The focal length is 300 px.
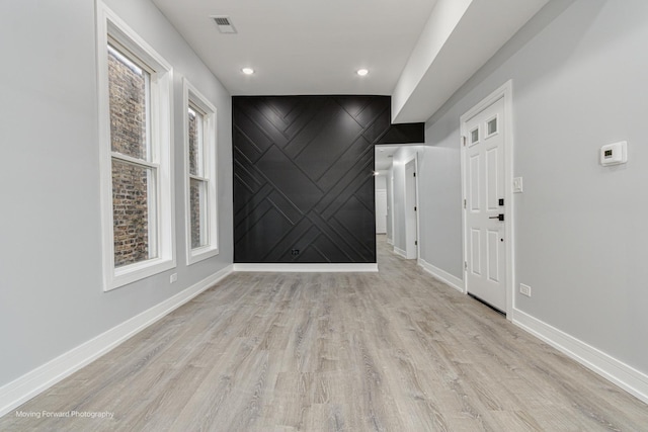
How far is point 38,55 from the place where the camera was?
1718 millimetres

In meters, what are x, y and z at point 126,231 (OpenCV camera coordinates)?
(-1.74, 0.13, 2.65)

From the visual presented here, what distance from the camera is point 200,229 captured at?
4340 millimetres

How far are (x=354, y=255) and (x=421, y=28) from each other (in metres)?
3.37

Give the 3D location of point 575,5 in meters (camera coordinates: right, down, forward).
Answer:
(1.68, -1.40, 2.01)

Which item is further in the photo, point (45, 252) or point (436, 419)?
point (45, 252)

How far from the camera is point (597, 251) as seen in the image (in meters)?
1.89

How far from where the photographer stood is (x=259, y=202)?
17.1ft

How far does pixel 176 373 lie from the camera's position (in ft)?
6.15

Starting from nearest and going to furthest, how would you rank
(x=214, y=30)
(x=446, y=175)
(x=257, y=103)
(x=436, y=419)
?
(x=436, y=419), (x=214, y=30), (x=446, y=175), (x=257, y=103)

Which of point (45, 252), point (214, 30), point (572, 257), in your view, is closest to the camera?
point (45, 252)

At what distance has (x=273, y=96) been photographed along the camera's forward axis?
5.20 m

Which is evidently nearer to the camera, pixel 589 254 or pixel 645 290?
pixel 645 290

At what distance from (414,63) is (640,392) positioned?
3513mm

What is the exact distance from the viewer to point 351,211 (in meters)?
5.20

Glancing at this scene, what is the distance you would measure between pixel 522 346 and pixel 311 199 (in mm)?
3628

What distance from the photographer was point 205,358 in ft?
6.81

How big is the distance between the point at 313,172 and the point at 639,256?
4145 millimetres

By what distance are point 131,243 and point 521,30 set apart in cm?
387

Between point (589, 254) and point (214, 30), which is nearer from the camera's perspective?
point (589, 254)

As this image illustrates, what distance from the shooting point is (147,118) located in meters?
3.01

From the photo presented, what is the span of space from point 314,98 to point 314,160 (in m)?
1.06

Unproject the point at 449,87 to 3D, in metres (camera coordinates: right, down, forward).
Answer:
(1.55, -1.59, 3.73)
